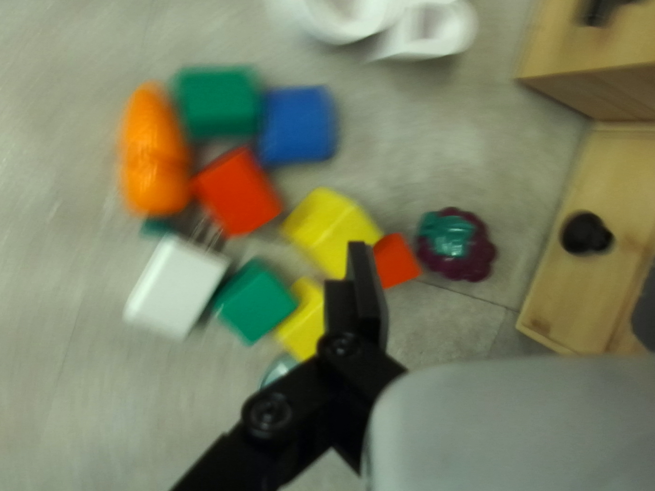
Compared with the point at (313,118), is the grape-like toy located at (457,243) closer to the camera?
no

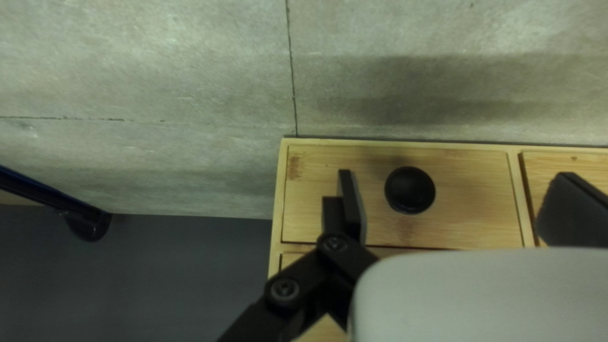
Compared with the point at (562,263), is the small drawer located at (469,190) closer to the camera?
no

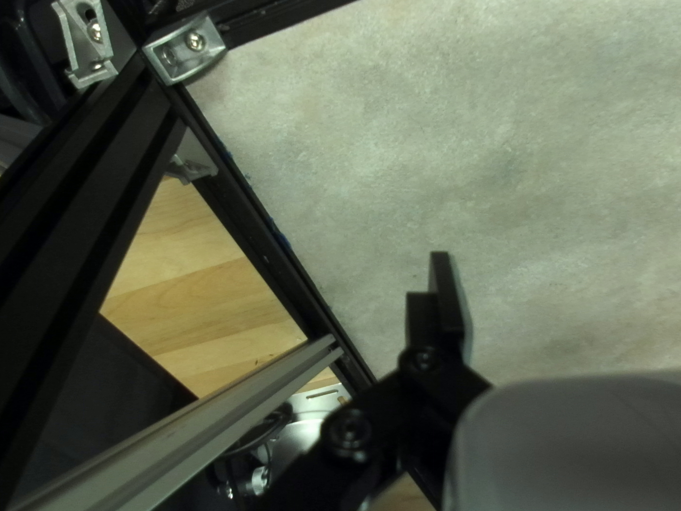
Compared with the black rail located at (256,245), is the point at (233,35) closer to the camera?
yes

